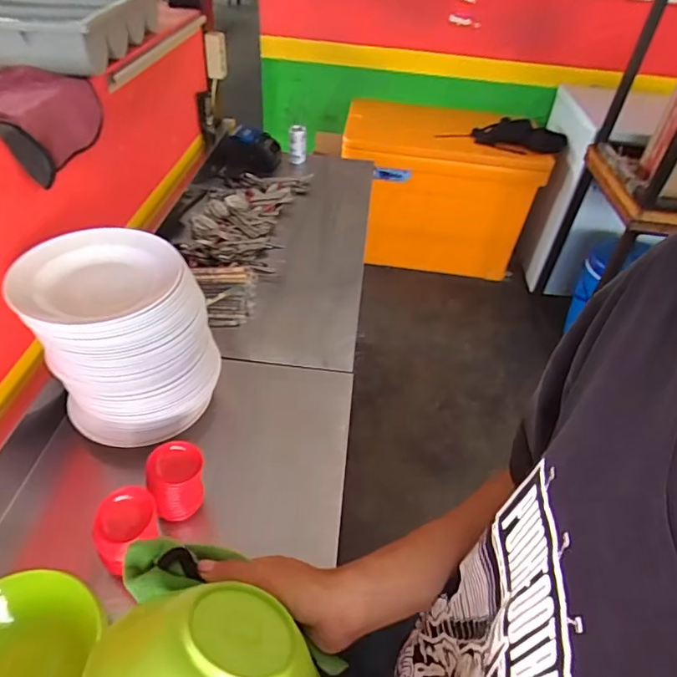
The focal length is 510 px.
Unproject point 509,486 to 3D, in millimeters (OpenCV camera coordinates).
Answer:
(157, 136, 470)

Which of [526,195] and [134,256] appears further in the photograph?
[526,195]

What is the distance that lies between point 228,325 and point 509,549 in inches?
32.53

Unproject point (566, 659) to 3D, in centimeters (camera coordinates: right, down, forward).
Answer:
(10.7, 15.2, 24.1)

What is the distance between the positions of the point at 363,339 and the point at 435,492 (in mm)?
867

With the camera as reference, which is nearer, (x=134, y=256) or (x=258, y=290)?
(x=134, y=256)

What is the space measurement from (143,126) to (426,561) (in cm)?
135.5

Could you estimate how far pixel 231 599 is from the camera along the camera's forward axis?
1.220 feet

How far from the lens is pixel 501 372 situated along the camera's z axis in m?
2.254

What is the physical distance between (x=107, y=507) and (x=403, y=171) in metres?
2.227

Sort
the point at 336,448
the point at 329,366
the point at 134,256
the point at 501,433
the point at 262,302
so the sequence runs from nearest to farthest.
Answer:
the point at 134,256
the point at 336,448
the point at 329,366
the point at 262,302
the point at 501,433

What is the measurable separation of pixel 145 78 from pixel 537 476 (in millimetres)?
1311

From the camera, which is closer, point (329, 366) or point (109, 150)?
point (329, 366)

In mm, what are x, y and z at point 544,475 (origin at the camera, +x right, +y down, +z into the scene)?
(126, 84, 312)

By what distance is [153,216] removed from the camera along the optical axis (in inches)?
55.13

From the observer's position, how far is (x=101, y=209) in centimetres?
143.6

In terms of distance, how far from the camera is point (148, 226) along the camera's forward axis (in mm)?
1397

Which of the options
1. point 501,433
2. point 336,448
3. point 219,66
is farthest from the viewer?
point 501,433

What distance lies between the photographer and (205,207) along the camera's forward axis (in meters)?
1.375

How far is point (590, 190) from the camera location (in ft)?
8.214

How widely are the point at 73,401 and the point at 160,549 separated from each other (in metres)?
0.396

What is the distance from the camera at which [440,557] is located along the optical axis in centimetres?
42.9

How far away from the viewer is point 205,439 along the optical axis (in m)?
0.865
